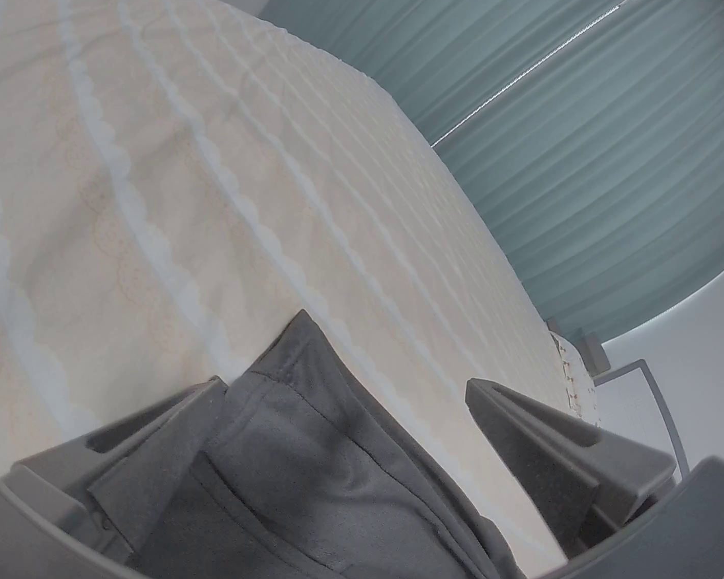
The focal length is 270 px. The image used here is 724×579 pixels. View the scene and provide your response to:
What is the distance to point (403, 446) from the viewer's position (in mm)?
153

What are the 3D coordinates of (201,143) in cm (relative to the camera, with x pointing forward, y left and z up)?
(16.0, 12.1, 10.8)

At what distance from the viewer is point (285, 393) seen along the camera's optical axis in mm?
131

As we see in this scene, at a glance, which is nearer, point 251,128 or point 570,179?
point 251,128

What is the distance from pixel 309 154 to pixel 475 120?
1.389 metres

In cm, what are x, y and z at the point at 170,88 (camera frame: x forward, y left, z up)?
(14.9, 15.9, 16.4)

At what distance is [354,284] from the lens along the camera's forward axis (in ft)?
0.759

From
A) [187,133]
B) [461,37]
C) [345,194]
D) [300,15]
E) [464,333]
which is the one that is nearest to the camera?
[187,133]

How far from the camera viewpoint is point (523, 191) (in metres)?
1.295

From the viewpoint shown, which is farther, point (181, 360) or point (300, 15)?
point (300, 15)

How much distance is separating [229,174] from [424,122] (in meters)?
1.503

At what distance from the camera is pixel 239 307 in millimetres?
145

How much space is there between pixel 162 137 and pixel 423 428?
30.6cm

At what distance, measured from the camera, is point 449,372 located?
0.290 meters

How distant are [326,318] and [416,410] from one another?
0.115m

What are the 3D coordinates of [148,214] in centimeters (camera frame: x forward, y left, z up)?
(11.5, 11.7, 3.8)

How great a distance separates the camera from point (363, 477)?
0.443 ft

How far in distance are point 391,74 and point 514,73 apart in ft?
2.253

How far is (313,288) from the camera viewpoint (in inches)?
7.66

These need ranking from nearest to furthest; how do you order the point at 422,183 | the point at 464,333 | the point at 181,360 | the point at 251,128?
the point at 181,360
the point at 251,128
the point at 464,333
the point at 422,183

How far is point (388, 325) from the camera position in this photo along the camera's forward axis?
0.243 m

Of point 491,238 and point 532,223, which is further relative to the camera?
point 532,223

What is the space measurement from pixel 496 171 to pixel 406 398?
1.489 m
